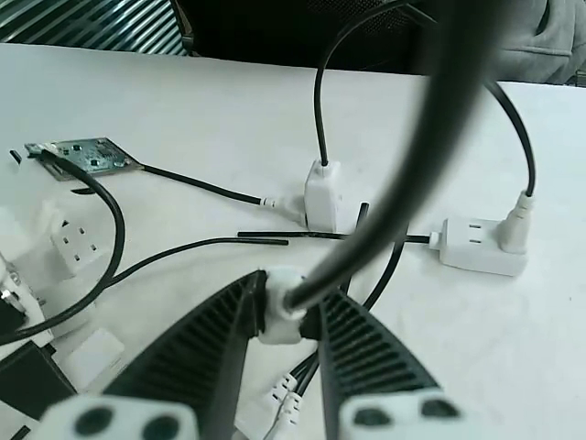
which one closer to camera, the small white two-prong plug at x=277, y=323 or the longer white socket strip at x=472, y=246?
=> the small white two-prong plug
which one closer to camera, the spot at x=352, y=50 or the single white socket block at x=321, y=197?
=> the single white socket block at x=321, y=197
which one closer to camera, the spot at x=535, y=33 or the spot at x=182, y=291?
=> the spot at x=182, y=291
